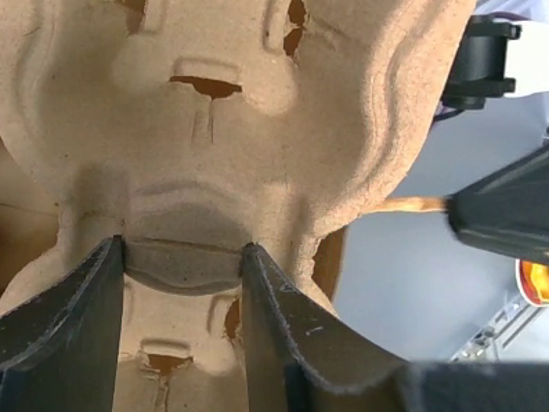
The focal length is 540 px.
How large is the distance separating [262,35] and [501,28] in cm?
40.1

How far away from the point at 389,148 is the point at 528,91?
418 millimetres

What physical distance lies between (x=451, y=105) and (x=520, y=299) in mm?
498

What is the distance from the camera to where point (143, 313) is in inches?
7.80

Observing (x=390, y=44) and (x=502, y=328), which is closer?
(x=390, y=44)

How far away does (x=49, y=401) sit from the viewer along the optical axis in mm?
71

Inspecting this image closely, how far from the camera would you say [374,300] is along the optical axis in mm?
709

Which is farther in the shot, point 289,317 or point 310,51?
point 310,51

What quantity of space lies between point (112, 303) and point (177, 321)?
8.8 cm

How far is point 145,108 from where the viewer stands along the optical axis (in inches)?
5.89

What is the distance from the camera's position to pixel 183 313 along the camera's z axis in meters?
0.201

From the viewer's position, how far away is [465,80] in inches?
20.15

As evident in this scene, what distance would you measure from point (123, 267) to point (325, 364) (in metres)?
0.084

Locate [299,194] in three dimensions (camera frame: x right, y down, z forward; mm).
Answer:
(6, -3, 146)

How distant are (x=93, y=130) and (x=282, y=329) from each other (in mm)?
79

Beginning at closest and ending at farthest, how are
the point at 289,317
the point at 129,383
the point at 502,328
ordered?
the point at 289,317 < the point at 129,383 < the point at 502,328

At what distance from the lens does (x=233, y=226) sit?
142 millimetres

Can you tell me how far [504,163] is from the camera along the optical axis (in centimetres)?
81.0

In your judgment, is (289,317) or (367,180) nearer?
(289,317)

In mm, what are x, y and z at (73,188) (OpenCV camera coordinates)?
(-51, -4, 133)

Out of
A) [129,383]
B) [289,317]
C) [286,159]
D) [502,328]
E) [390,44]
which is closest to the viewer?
[289,317]

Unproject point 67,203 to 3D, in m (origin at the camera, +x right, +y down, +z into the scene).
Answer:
(-0.053, 0.000, 0.134)

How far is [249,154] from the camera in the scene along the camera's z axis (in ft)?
0.490
